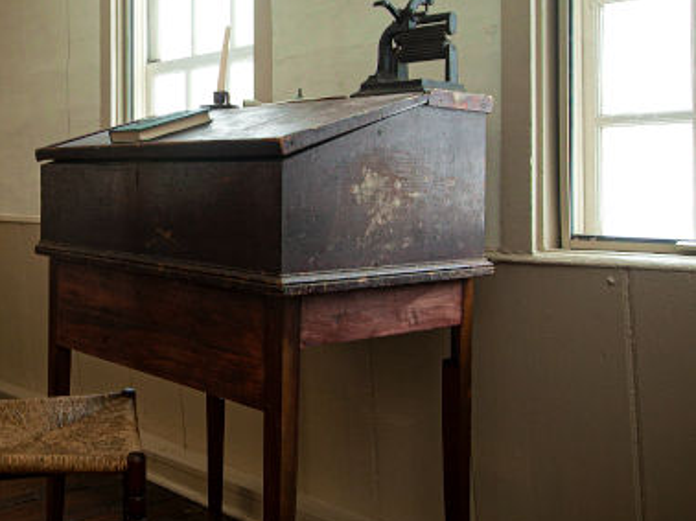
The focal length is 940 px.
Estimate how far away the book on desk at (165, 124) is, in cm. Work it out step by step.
Opposite edges: (109, 137), (211, 116)
Real span ≈ 23.5 cm
Span in pixels = √((211 - 109)² + (137 - 116)²) = 104 px
Distance from the camera = focal length · real span / span in pixels = 940 · 23.5 / 104 = 212.4 cm
